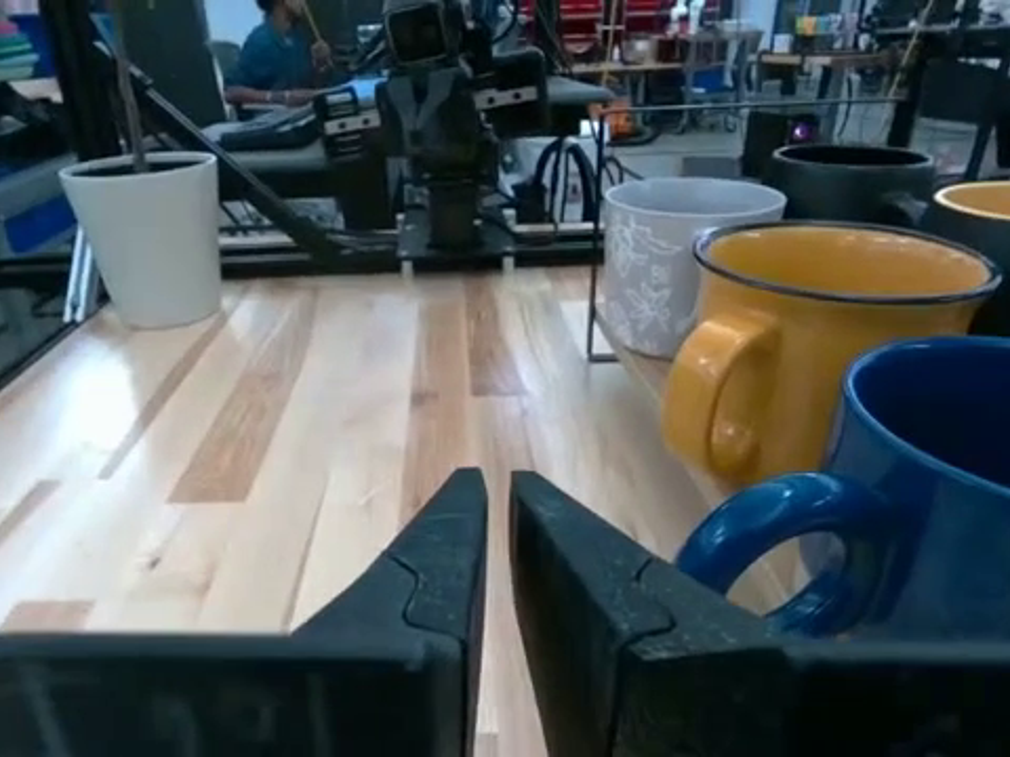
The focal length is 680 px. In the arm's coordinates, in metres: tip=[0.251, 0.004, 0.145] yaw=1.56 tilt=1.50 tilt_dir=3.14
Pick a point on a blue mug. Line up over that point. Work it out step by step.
Blue mug: pixel (952, 495)
Spot straight below the gripper: below the picture
Offset right in the picture ≈ 0.117 m
Offset up in the picture ≈ 0.051 m
Picture right, in the arm's axes = (cos(yaw), sin(yaw)) = (cos(1.56), sin(1.56)) = (0.011, 1.000)
Picture up, in the arm's axes = (-sin(yaw), cos(yaw)) = (-1.000, 0.011)
Move = offset right * picture right + offset up * picture up = 0.117 * (0.011, 1.000) + 0.051 * (-1.000, 0.011) = (-0.050, 0.118) m
New position = tip + move = (0.251, 0.004) + (-0.050, 0.118) = (0.201, 0.122) m
Length of the move = sqrt((-0.050)^2 + 0.118^2) = 0.128 m
Lined up to begin with (within 0.02 m)? 0.128 >= 0.02, so no
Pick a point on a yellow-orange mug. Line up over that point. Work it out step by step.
Yellow-orange mug: pixel (773, 345)
Spot straight below the gripper: below the picture
Offset right in the picture ≈ 0.119 m
Offset up in the picture ≈ 0.157 m
Picture right, in the arm's axes = (cos(yaw), sin(yaw)) = (cos(1.56), sin(1.56)) = (0.011, 1.000)
Picture up, in the arm's axes = (-sin(yaw), cos(yaw)) = (-1.000, 0.011)
Move = offset right * picture right + offset up * picture up = 0.119 * (0.011, 1.000) + 0.157 * (-1.000, 0.011) = (-0.156, 0.121) m
New position = tip + move = (0.251, 0.004) + (-0.156, 0.121) = (0.095, 0.125) m
Length of the move = sqrt((-0.156)^2 + 0.121^2) = 0.197 m
Lined up to begin with (within 0.02 m)? 0.197 >= 0.02, so no
